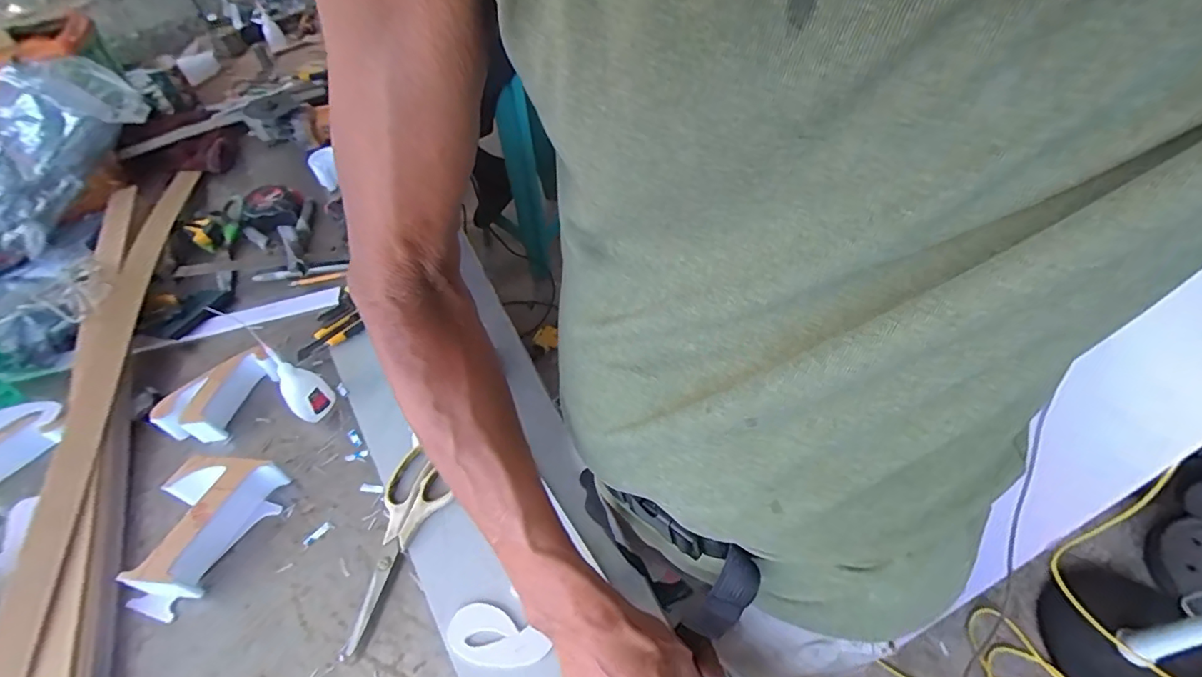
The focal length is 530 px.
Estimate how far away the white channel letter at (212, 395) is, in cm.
62.1
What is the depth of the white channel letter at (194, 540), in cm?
51.0
